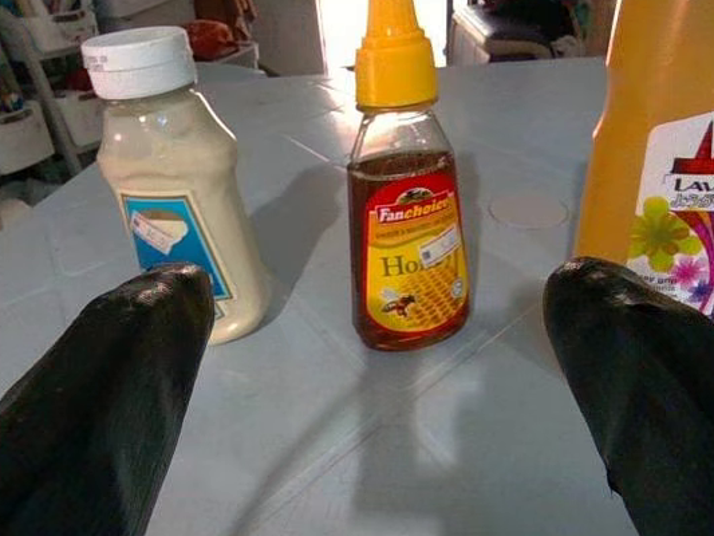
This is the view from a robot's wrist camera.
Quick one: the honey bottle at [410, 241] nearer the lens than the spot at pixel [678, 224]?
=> No.
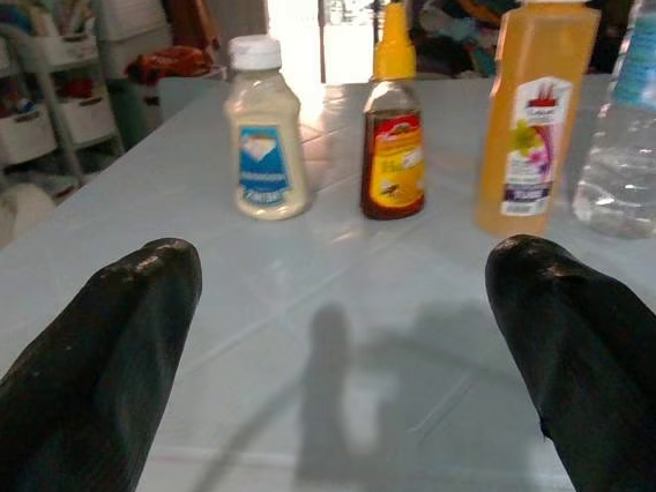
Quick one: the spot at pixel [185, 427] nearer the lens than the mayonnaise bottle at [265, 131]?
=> Yes.
